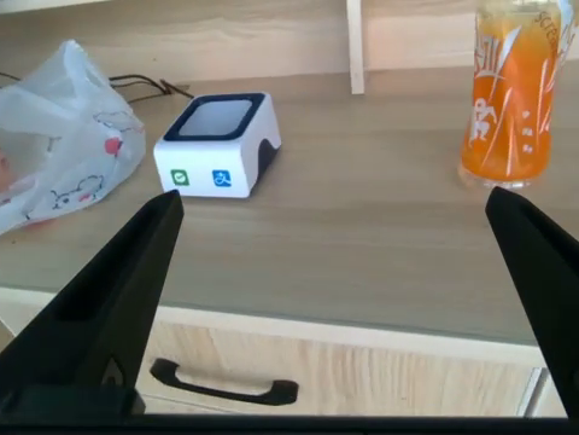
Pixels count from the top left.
The camera sees the spot at (121, 395) at a depth of 6.5 cm.
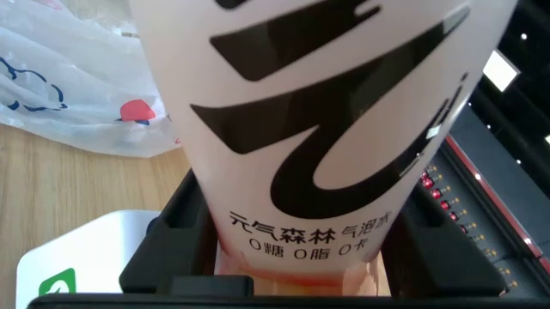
The camera sees the spot at (252, 190) at a depth of 6.2 cm.
